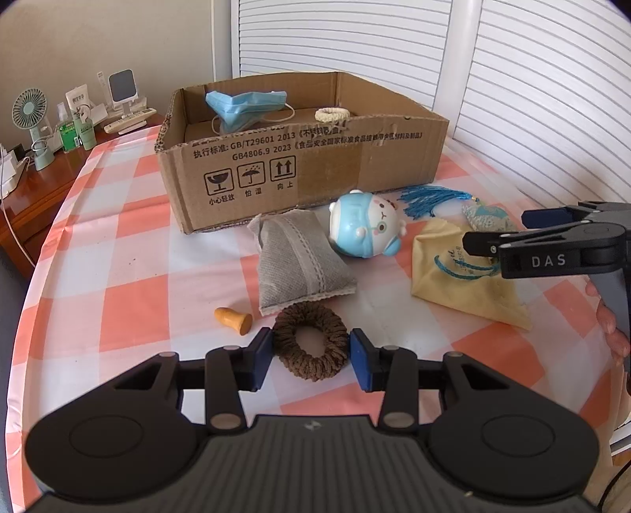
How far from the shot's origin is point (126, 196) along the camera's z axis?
263 mm

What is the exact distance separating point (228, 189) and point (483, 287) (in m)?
0.198

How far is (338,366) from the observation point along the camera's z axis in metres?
0.141

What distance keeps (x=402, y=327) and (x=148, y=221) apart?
0.228m

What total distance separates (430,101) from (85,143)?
742 mm

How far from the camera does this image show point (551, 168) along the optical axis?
32.5cm

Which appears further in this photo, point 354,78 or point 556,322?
point 354,78

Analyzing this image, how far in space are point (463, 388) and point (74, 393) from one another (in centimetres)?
20.7

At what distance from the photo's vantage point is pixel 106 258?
0.204 meters

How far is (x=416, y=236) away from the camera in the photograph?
0.221m

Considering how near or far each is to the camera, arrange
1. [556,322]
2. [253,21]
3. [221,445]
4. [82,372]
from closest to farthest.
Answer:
[221,445] < [82,372] < [556,322] < [253,21]

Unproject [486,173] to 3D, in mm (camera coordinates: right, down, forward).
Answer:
(229, -120, 323)

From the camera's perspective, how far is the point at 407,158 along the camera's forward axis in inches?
9.73

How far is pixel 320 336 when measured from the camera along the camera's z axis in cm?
15.3

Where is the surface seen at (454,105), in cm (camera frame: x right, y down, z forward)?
(24.1, -27.0, 40.2)

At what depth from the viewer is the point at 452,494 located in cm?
3.6

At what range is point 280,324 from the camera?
0.490 ft

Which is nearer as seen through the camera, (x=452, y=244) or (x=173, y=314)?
(x=173, y=314)

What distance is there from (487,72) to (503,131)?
10.2cm

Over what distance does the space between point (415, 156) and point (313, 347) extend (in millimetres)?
199

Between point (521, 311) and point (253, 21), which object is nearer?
point (521, 311)

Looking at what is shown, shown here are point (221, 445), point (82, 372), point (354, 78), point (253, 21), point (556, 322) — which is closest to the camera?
point (221, 445)

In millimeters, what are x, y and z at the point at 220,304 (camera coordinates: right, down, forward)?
(-59, 25, 184)
